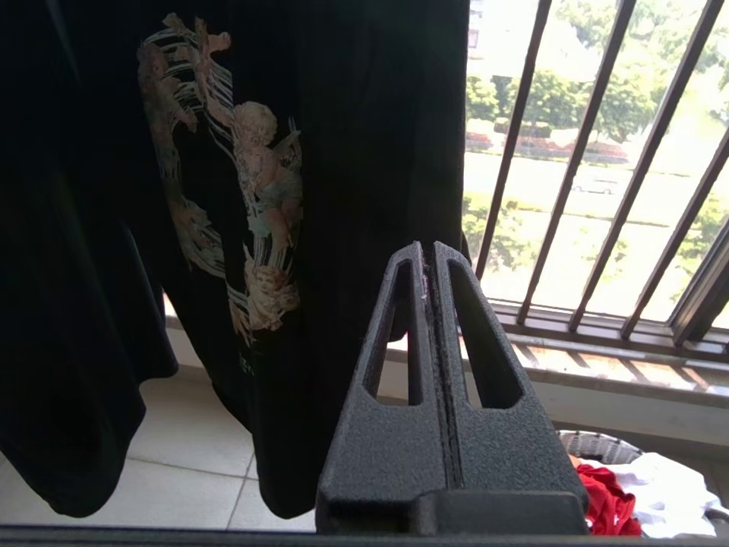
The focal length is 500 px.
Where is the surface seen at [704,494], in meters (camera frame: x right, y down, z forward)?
(0.581, 0.379, 0.813)

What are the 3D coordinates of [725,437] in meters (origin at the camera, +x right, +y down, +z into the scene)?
(0.910, 0.415, 1.199)

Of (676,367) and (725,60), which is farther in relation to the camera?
(676,367)

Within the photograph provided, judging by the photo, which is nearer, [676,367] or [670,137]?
[670,137]

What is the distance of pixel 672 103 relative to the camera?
2.710 feet

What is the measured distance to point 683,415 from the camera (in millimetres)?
1167

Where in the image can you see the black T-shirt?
[123, 227]

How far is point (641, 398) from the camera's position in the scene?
45.23 inches

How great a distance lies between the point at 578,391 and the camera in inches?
46.00

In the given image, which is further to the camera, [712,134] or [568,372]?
[568,372]

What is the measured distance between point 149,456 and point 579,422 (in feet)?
3.581

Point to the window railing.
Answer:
[579, 153]

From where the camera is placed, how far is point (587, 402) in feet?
3.903

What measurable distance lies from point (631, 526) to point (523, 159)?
2.196 ft

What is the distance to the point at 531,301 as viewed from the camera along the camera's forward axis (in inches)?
47.01

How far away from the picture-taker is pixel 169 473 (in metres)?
1.205

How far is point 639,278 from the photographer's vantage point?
3.604 ft

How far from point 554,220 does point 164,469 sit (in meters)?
1.076

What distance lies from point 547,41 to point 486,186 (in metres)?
0.289
